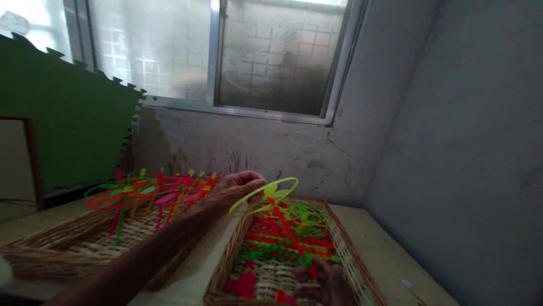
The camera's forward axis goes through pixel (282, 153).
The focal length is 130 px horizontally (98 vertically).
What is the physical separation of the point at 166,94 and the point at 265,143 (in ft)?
2.131

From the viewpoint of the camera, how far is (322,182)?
731mm

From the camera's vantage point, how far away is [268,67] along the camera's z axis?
714mm

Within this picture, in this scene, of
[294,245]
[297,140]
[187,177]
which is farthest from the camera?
[297,140]

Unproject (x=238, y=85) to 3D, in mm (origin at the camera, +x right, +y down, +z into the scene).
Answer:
(-245, -503, 744)

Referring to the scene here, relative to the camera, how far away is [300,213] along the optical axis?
50.7cm

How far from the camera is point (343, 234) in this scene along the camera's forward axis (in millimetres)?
395

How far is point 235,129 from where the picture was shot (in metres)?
0.669

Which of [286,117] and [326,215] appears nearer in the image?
[326,215]

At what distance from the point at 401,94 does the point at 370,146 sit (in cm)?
32.8

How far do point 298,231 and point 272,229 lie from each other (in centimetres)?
8.3

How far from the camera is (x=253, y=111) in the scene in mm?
731

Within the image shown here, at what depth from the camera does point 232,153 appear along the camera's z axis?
2.317 ft

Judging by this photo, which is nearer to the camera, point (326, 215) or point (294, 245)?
point (294, 245)

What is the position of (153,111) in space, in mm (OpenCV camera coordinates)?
(-630, -268, 645)

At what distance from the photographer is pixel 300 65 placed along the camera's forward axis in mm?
708

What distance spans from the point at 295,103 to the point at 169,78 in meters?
0.687

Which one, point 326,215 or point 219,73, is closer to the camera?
point 326,215

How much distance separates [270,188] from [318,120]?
616mm

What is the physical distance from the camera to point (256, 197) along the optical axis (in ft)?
0.753

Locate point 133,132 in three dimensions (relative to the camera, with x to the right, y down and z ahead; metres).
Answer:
(-0.766, -0.141, 0.683)

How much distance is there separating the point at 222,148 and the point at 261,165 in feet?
0.779

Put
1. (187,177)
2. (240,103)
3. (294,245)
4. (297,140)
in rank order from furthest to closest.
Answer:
(240,103) > (297,140) > (187,177) > (294,245)
